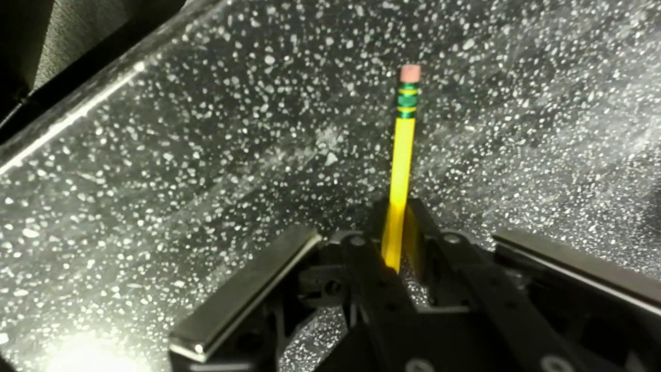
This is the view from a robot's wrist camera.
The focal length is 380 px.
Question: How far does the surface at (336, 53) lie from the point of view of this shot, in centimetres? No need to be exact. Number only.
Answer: 13

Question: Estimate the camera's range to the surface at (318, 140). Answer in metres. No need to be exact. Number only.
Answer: 0.14

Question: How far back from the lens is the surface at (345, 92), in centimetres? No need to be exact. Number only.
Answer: 14

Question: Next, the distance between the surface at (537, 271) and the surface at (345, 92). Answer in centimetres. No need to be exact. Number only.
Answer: 8

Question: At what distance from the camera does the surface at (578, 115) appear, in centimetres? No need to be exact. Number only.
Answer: 18

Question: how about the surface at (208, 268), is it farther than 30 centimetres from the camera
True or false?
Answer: false

